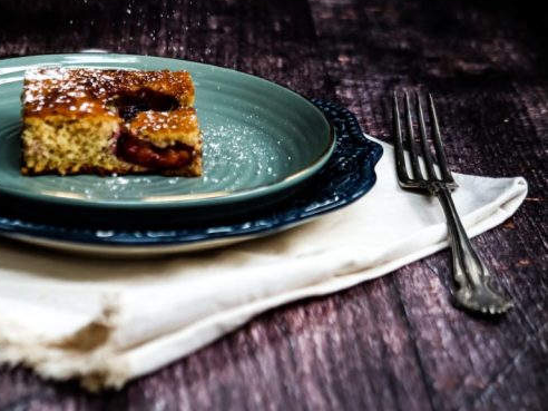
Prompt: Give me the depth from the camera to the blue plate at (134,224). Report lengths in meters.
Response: 0.804 m

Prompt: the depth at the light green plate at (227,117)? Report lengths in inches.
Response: 37.1 in

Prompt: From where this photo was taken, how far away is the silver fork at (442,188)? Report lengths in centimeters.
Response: 88.9 cm

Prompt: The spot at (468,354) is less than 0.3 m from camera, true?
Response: no

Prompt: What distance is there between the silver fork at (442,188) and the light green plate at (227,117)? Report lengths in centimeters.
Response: 11.4 cm

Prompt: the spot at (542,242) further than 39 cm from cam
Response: yes

